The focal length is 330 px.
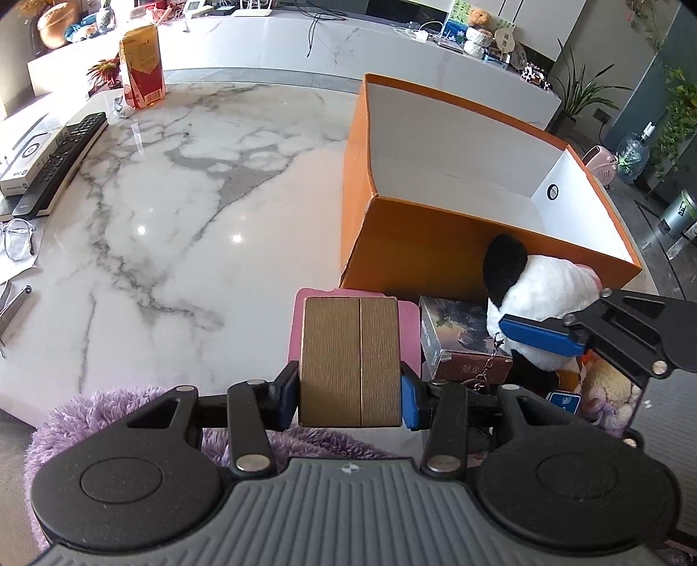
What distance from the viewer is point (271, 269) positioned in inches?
11.22

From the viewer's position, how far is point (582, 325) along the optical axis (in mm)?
140

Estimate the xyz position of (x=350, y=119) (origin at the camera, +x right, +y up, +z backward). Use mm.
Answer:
(2, 265, -447)

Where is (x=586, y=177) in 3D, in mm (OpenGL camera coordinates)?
(301, 147, -316)

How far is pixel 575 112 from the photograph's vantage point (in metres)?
1.462

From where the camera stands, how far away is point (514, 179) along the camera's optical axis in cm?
40.8

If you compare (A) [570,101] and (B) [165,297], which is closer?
(B) [165,297]

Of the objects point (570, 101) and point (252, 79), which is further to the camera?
point (570, 101)

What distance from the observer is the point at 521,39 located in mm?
1285

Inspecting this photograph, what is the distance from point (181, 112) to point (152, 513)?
52.4cm

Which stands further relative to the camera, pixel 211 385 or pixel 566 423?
pixel 211 385

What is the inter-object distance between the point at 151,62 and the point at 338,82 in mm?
1273

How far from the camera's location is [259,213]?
1.034ft

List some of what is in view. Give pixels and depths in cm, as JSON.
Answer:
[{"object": "gold box", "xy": [351, 362], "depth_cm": 13.2}, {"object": "marble table", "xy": [183, 227], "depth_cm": 29.0}, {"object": "orange box", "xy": [418, 244], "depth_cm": 22.0}, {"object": "panda", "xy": [540, 288], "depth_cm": 17.7}, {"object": "yellow plush", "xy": [610, 392], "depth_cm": 21.9}]

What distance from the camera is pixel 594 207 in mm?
305

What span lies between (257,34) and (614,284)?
5.667 ft

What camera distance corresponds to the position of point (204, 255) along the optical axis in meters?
0.279

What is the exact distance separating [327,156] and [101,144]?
0.340 m
